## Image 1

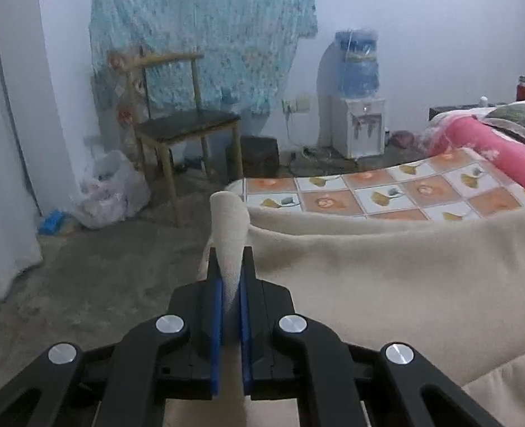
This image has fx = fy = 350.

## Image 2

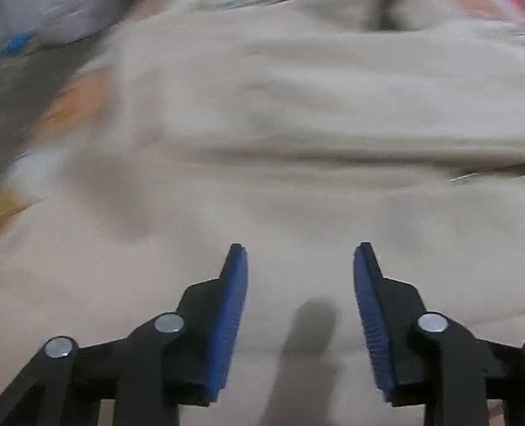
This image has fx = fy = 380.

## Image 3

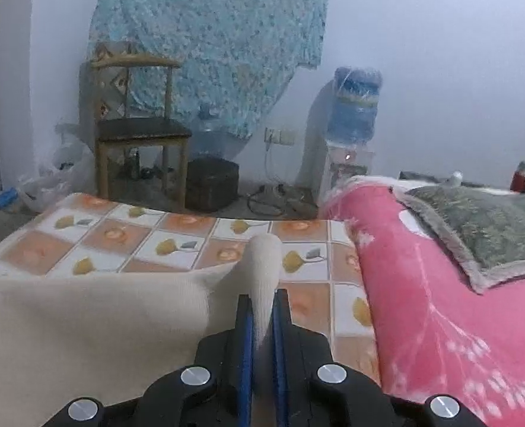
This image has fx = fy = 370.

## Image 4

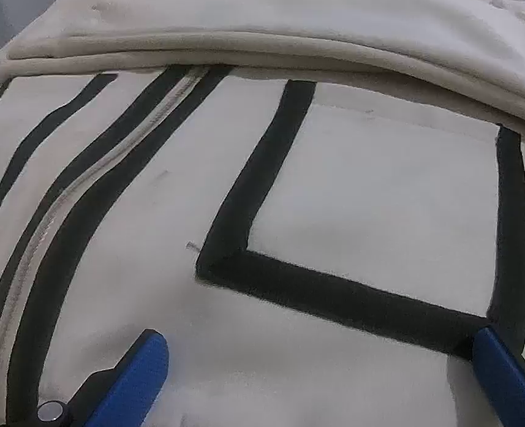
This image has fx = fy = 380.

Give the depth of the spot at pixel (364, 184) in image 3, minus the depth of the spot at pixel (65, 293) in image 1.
-1.0 ft
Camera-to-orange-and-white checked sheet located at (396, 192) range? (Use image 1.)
Around 2.0 ft
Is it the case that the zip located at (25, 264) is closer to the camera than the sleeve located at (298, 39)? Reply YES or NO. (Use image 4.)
YES
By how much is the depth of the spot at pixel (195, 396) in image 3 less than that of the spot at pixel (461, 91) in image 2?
0.6 ft
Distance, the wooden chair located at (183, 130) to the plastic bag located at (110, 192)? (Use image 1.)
Around 1.6 ft
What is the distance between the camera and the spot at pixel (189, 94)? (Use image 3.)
Around 6.4 ft
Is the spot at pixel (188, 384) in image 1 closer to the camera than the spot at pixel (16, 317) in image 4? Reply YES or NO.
YES
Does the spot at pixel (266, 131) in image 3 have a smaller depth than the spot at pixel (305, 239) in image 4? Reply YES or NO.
NO
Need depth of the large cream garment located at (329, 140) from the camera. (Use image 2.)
Around 0.6 ft
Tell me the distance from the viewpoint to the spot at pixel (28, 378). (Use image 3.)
Around 0.4 ft
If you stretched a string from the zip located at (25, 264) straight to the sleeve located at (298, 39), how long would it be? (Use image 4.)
Around 0.5 ft
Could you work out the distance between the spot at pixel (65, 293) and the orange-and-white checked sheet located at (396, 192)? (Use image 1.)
Around 3.6 ft
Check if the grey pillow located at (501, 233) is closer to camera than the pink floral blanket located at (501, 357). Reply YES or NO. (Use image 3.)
NO
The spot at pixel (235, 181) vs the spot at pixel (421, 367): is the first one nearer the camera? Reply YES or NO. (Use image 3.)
NO
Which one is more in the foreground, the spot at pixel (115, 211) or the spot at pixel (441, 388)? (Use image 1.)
The spot at pixel (441, 388)
